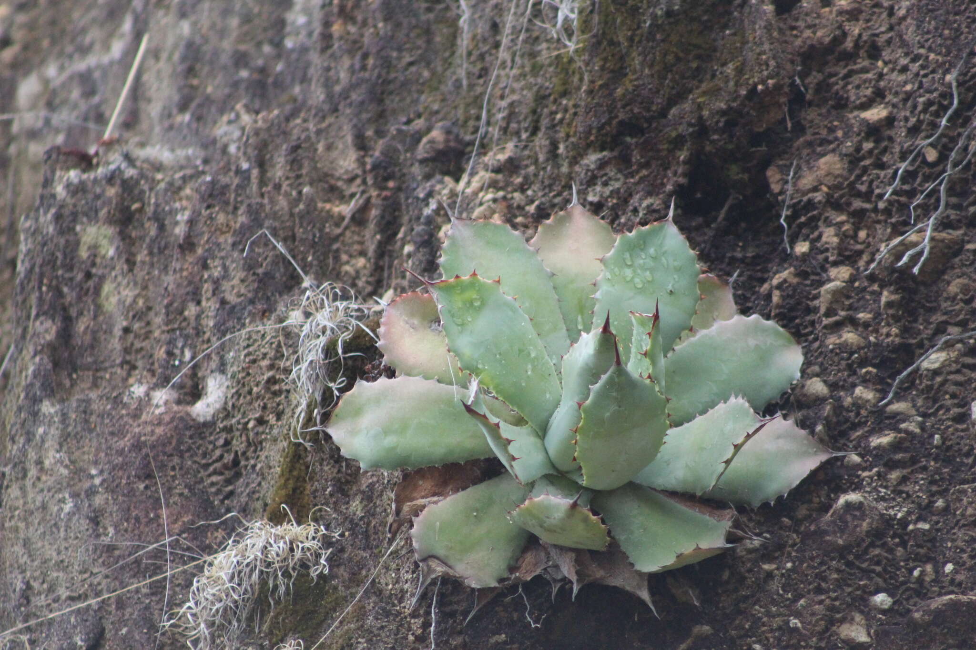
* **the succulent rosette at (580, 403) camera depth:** 58 cm
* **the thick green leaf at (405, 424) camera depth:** 63 cm
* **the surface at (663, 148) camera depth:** 74 cm
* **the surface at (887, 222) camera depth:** 66 cm
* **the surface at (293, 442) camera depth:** 75 cm
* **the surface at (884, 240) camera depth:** 66 cm
